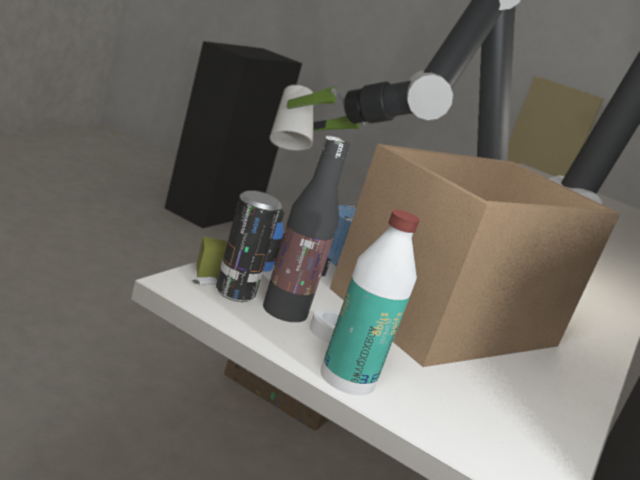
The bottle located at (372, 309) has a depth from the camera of 0.74 metres.
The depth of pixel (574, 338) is 1.12 metres.
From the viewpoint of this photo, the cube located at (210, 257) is 0.92 metres away.
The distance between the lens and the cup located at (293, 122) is 1.29 metres.
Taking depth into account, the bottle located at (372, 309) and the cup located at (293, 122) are 0.63 metres apart.
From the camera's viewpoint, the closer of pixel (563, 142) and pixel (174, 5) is pixel (563, 142).
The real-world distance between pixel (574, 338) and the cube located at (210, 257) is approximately 0.59 metres.
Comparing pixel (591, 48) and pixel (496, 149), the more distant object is pixel (591, 48).
